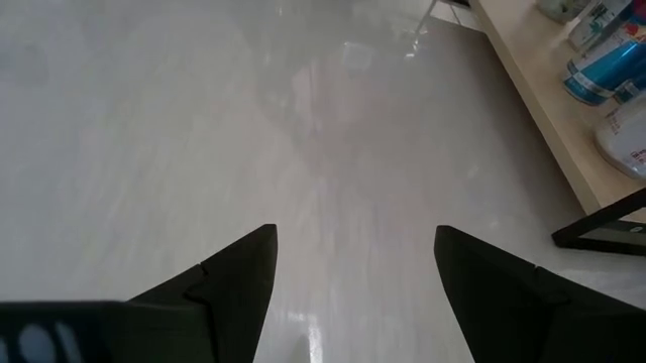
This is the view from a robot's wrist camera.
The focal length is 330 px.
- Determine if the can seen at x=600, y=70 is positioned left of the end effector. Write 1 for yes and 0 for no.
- 0
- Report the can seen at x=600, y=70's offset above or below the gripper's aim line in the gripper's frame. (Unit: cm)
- It's 4.9 cm up.
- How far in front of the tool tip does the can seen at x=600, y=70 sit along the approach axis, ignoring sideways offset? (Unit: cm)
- Still 23.0 cm.
